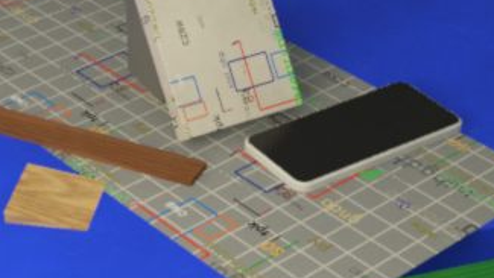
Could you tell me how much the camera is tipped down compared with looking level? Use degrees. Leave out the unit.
33
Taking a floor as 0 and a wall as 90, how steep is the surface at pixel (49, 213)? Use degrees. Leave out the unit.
9
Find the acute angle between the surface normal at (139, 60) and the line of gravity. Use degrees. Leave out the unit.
90
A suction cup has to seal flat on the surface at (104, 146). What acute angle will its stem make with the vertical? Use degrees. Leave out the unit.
0
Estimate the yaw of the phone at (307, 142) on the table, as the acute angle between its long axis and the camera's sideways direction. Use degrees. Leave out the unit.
35
